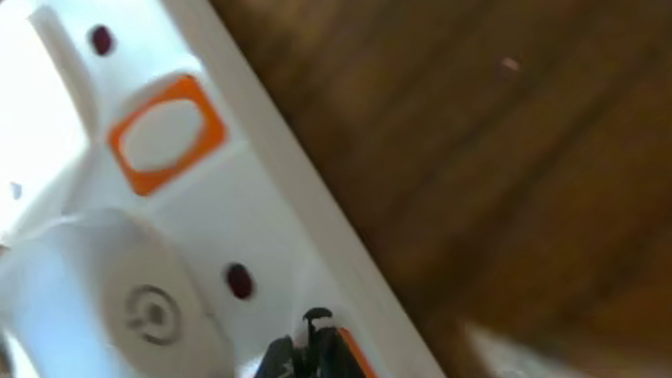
Measured from the camera, pixel x=400, y=0 is 10.6 centimeters away.
In camera coordinates, pixel x=662, y=123 has a depth of 9.1 centimeters.
The camera is separated from pixel x=269, y=207 by 10.4 centimeters.
In this image, the depth of pixel x=453, y=303 is roughly 11.0 centimeters.
From where the picture was taken, pixel x=582, y=170 is about 9.7 centimeters away.
